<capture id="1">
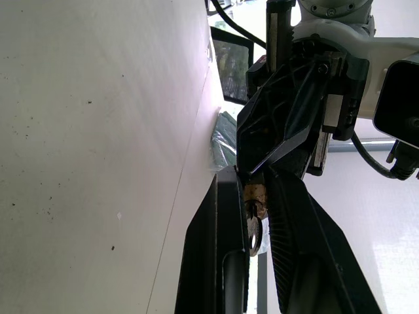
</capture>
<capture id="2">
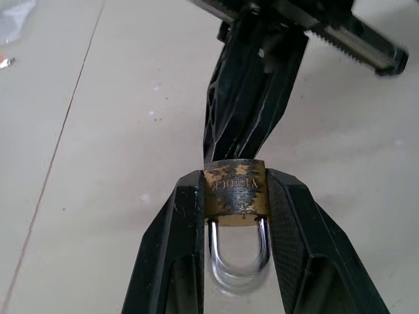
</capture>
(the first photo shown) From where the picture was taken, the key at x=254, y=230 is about 86mm away.
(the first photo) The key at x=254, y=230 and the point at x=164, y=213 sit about 270mm from each other.
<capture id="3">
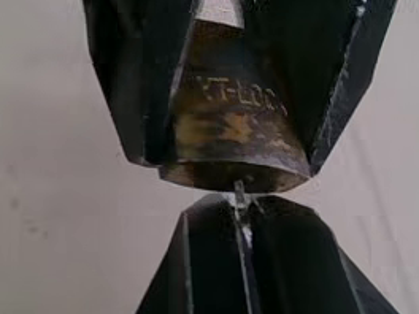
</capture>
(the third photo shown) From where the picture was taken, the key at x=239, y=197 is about 89mm away.
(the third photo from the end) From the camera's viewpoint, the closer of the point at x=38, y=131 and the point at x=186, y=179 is the point at x=38, y=131.
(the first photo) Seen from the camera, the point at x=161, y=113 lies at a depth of 347mm.
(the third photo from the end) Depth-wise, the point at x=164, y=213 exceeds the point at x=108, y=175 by 115mm.
